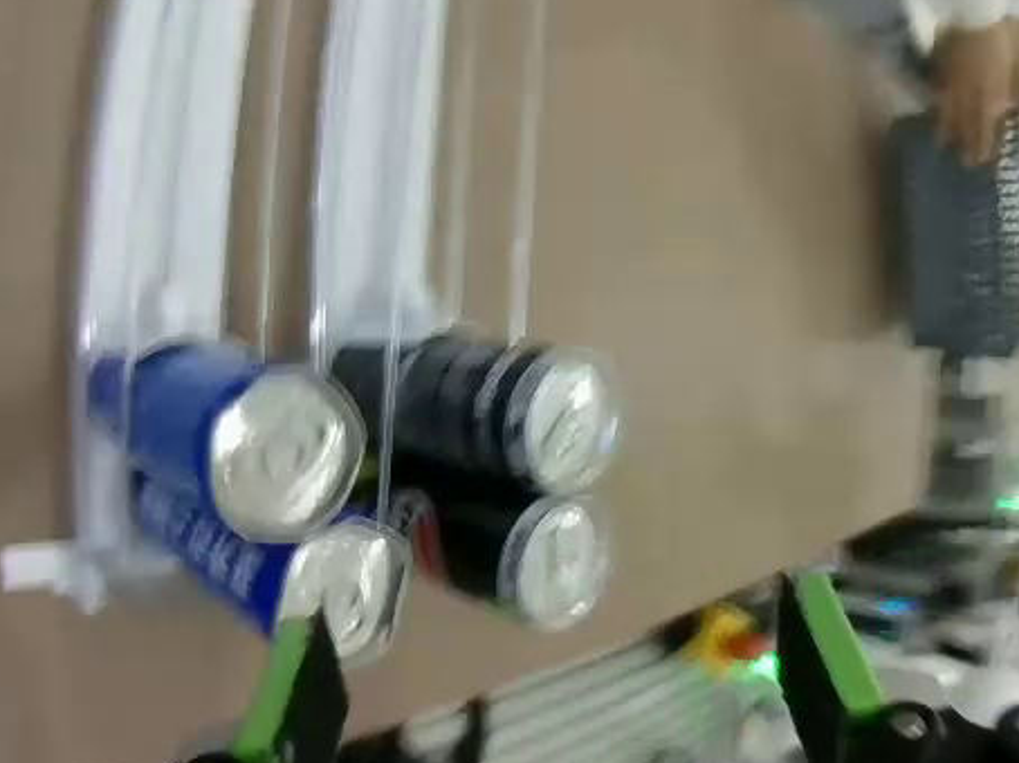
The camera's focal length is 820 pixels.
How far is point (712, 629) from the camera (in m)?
0.850
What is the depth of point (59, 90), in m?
0.290
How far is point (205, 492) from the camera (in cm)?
22.0
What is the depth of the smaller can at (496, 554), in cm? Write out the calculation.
Actual span ≈ 4.5 cm
Opposite edges: (489, 602), (508, 489)
Span in the image = √((508 - 489)² + (602 - 489)²) = 115 px
Depth = focal length · actual span / span in the image = 820 · 4.5 / 115 = 32.1 cm
